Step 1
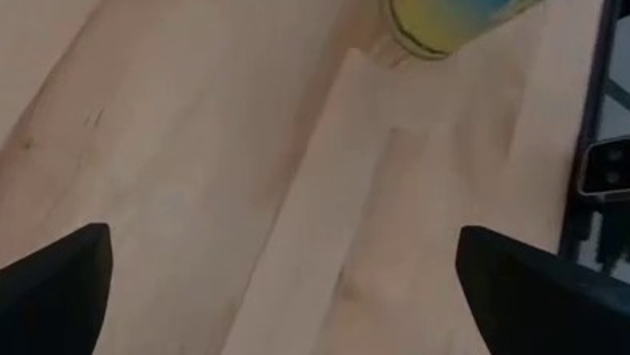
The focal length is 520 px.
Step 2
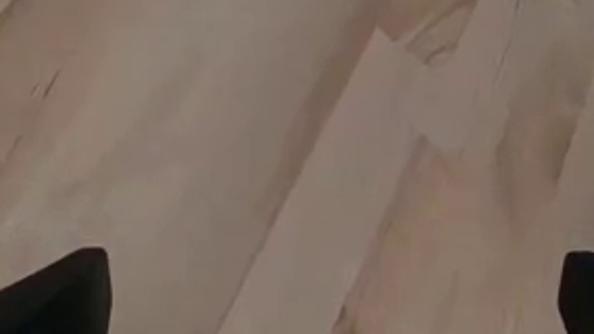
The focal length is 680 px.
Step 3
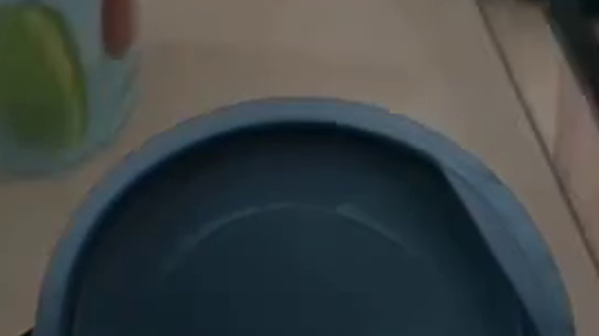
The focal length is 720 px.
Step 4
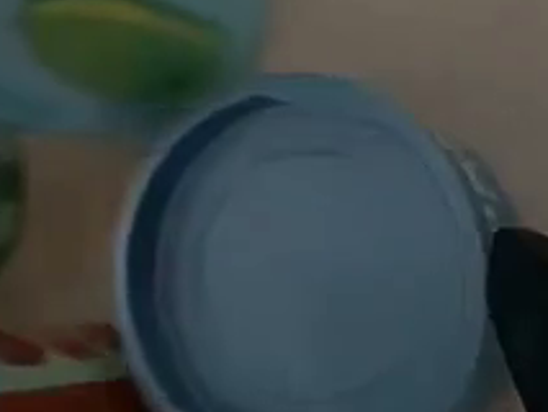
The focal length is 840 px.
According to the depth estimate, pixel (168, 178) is 163 mm from the camera.
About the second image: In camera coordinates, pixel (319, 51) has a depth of 324 mm.
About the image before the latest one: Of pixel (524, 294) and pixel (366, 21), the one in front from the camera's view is pixel (524, 294).
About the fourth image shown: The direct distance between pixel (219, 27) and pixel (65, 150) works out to 56 mm.
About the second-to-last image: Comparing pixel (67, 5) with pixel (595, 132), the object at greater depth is pixel (595, 132).
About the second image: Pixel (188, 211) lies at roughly 276 mm from the camera.
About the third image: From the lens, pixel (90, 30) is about 153 mm away.
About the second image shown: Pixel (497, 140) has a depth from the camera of 366 mm.
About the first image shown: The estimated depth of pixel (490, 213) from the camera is 358 mm.
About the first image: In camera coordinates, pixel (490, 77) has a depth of 386 mm.
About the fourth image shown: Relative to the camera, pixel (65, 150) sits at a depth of 199 mm.
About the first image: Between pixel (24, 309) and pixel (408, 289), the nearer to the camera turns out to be pixel (24, 309).
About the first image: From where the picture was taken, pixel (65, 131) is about 237 mm away.
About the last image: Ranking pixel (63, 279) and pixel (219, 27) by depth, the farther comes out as pixel (63, 279).
